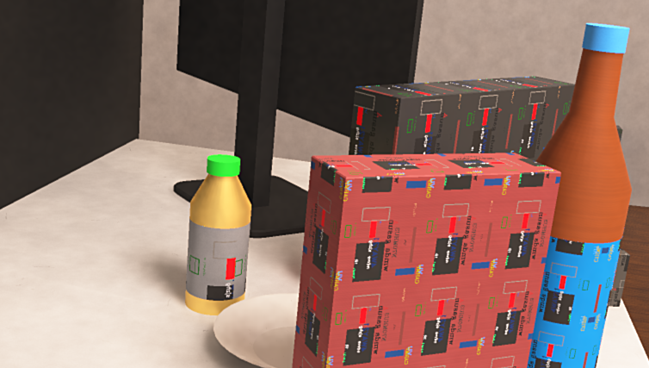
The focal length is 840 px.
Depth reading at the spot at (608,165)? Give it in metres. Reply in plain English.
0.601 m.

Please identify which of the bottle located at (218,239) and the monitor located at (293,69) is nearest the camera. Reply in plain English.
Pretty sure it's the bottle.

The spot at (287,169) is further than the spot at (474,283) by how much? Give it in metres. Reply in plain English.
Around 0.735 m, I think.

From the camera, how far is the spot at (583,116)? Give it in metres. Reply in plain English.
Looks like 0.607 m.

